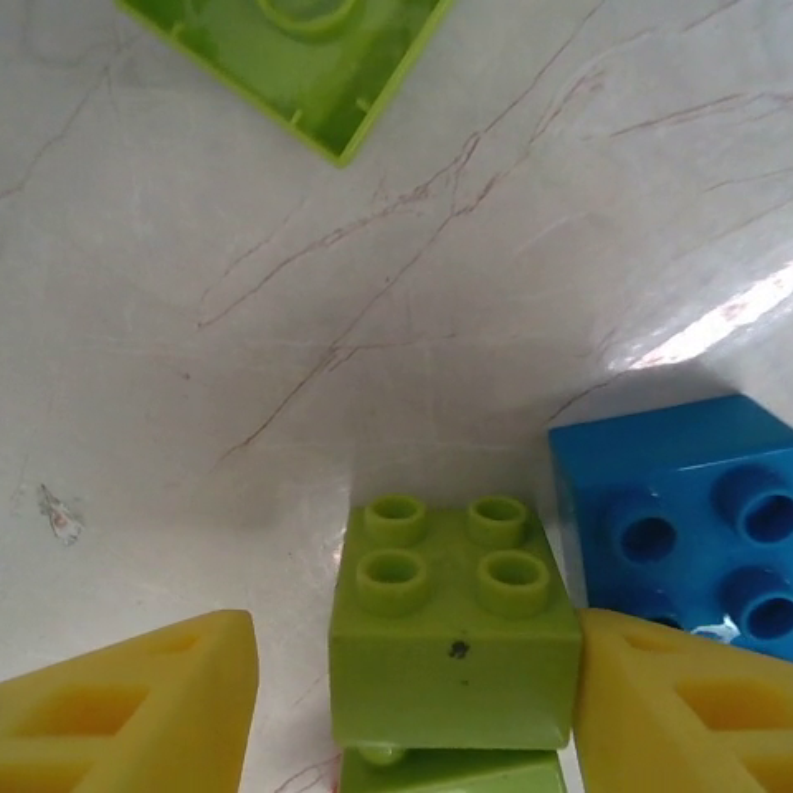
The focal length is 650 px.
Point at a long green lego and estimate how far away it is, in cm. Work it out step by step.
Position in the image: (455, 640)
Endpoints: (331, 629), (579, 629)
Size in pixels = 579 - 331 = 248 px
Real size ≈ 3.1 cm
Distance = focal length × real size / size in pixels = 650 × 3.1 / 248 = 8.1 cm
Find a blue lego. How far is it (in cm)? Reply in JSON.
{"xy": [683, 499], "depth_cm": 8.6}
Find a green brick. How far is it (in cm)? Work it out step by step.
Position in the image: (430, 769)
Endpoints: (341, 771), (560, 771)
Size in pixels = 560 - 341 = 219 px
Real size ≈ 3.2 cm
Distance = focal length × real size / size in pixels = 650 × 3.2 / 219 = 9.5 cm
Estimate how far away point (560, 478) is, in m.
0.10
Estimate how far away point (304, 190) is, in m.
0.09
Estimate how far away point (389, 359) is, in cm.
10.0
